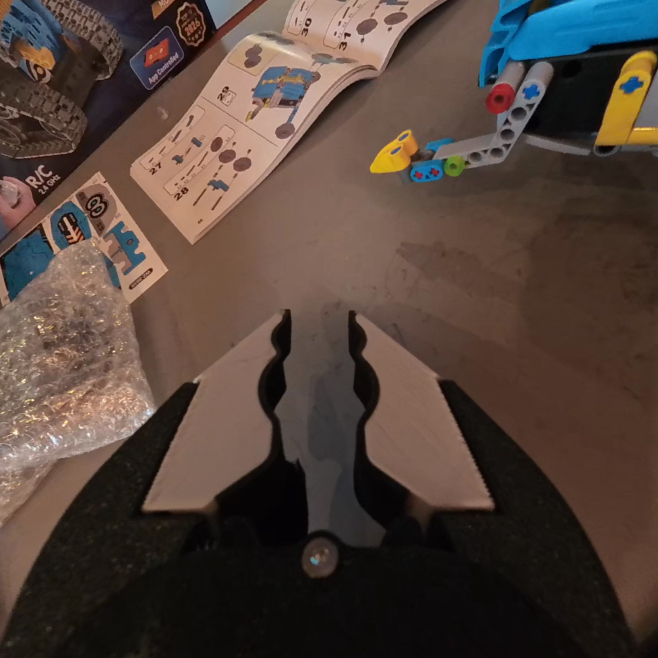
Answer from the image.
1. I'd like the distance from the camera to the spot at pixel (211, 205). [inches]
9.5 inches
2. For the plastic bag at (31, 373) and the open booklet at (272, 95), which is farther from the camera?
the open booklet
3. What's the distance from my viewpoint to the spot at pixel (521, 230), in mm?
169 millimeters
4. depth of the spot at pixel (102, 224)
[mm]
275 millimeters
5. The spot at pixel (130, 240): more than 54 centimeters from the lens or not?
no
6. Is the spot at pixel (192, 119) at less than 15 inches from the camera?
yes
